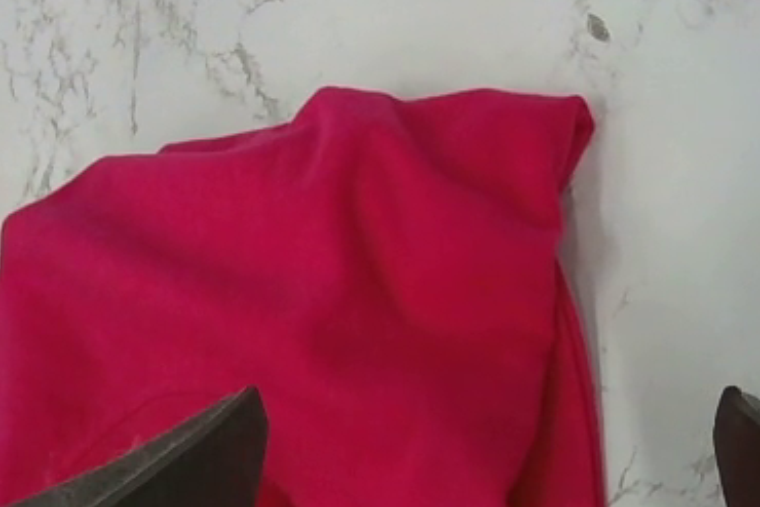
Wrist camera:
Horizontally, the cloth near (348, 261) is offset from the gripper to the left.
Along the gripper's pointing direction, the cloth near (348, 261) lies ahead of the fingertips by 80 mm.
